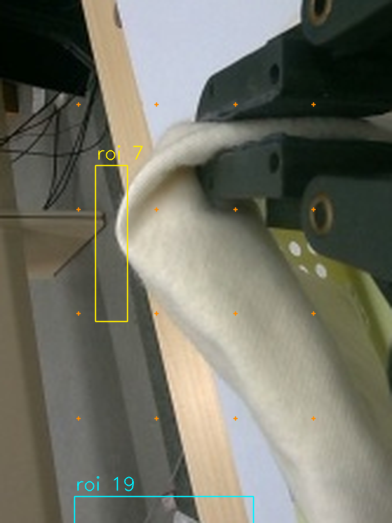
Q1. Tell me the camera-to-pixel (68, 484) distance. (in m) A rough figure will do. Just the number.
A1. 2.2

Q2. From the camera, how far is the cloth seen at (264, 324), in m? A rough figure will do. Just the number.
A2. 0.1

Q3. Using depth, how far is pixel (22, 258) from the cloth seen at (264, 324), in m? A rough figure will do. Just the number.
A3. 1.7

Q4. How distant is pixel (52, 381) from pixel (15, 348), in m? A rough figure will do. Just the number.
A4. 0.8

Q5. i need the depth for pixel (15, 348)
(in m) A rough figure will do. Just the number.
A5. 1.6

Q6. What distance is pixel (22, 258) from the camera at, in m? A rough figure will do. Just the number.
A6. 1.7

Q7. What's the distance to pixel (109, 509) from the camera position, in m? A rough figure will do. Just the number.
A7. 2.0

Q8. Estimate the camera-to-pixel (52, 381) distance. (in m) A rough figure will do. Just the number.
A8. 2.3

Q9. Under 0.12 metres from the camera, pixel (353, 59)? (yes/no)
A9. Yes

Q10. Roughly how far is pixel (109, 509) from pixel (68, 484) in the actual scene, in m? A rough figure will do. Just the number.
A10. 0.3

